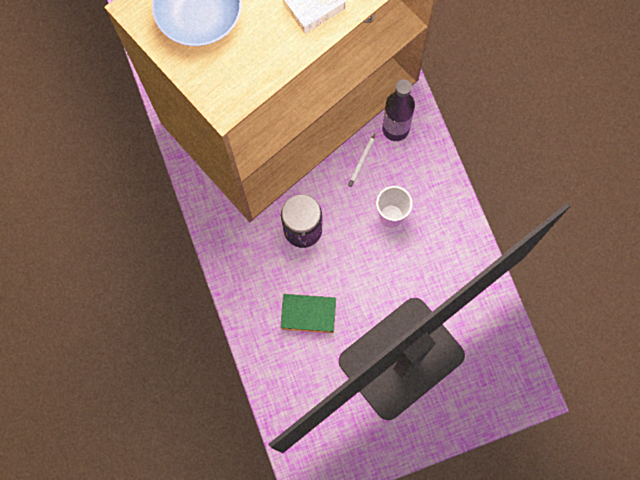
Find the distance between the jar at (302, 221) and the camera. In feet, please.
6.2 feet
Looking at this photo, what's the depth of the monitor at (426, 373)? In feet, please.
6.4 feet
How much distance separates the camera from the bottle at (398, 112)? In feet, please.
6.3 feet
Along the viewing direction, how far away is the cup at (393, 206)? In feet, please.
6.7 feet
